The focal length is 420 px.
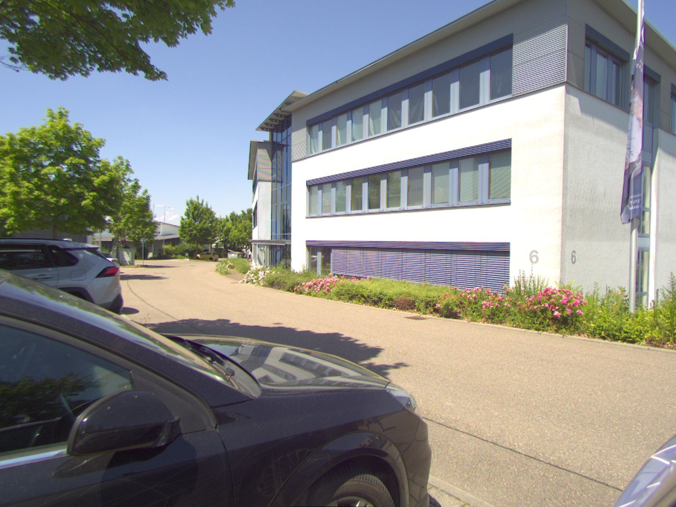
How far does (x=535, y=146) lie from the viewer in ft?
42.0

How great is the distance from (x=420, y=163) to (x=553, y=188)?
5.53 m

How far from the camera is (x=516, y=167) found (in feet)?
43.7

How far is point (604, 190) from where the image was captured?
13.7 m

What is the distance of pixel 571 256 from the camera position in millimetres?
12507

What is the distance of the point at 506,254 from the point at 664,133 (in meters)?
9.07

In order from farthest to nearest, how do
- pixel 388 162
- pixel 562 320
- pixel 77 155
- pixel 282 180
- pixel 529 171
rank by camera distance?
pixel 282 180, pixel 77 155, pixel 388 162, pixel 529 171, pixel 562 320

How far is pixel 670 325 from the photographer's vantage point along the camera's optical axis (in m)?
7.59

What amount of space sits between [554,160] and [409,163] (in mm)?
5775

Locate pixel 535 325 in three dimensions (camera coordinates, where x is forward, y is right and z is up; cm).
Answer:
(906, 421, -146)

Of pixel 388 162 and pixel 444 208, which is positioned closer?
pixel 444 208

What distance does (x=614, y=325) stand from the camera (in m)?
8.01

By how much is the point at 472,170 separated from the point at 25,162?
828 inches

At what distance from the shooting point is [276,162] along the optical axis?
101 ft

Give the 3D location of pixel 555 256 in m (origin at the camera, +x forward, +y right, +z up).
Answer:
(12.43, 6.38, -0.07)

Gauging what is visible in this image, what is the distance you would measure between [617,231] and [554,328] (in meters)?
7.77

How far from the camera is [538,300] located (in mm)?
9186

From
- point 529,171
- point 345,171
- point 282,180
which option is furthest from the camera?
point 282,180

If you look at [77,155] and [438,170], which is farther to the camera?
[77,155]

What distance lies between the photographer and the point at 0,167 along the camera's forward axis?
20185mm

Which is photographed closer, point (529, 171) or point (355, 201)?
point (529, 171)

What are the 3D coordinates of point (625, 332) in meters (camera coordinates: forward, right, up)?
(7.85, 5.27, -1.40)

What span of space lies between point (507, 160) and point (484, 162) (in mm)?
829
